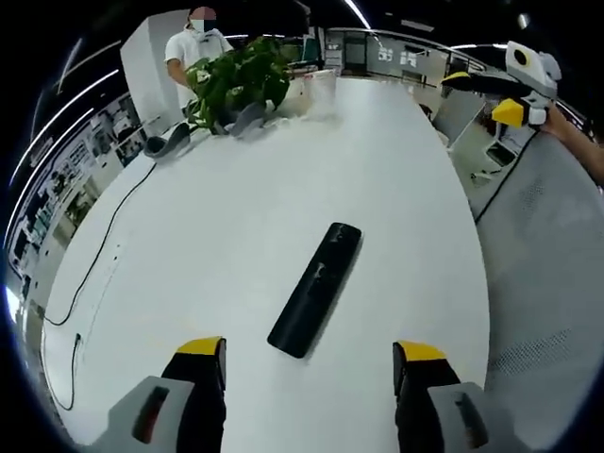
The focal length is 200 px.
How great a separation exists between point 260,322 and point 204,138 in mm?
575

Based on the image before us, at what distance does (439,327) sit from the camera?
0.530 ft

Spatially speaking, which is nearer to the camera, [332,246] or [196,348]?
[196,348]

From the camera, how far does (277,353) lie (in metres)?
0.163

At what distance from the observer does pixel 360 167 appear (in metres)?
0.315

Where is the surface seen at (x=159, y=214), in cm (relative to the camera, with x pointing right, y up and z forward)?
(-28.8, 5.5, 29.3)

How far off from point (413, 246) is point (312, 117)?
43.7cm

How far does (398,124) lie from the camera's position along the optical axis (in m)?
0.445

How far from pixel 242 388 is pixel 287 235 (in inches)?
7.06

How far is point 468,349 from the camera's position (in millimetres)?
140

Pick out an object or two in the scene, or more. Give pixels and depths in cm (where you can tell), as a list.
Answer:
- grey mesh chair [547, 283]
- black cable [98, 254]
- white table [236, 217]: 26.6 cm
- long black remote control [316, 288]: 18.4 cm
- potted green plant [236, 80]: 35.9 cm

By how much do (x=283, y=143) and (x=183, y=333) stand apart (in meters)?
0.388

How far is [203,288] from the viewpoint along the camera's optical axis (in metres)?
0.206

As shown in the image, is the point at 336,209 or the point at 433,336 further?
the point at 336,209

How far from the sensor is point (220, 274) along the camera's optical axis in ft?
0.707

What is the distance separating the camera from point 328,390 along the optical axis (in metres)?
0.141

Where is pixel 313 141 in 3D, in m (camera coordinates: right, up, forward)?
(0.003, 0.217, 0.382)

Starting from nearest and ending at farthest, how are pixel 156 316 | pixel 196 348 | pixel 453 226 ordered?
pixel 196 348
pixel 156 316
pixel 453 226
